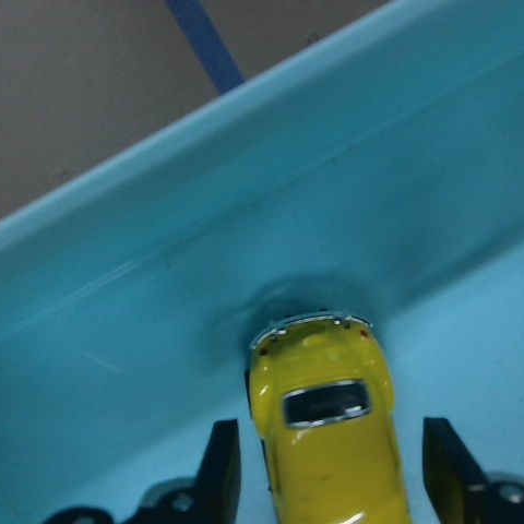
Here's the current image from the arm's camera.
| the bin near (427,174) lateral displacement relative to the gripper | 35 mm right |
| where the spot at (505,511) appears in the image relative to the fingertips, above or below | Below |
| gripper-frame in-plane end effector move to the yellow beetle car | 4 mm left, 22 mm up |
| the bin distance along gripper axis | 26 mm |
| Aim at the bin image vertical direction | Up |
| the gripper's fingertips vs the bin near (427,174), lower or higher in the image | Lower |
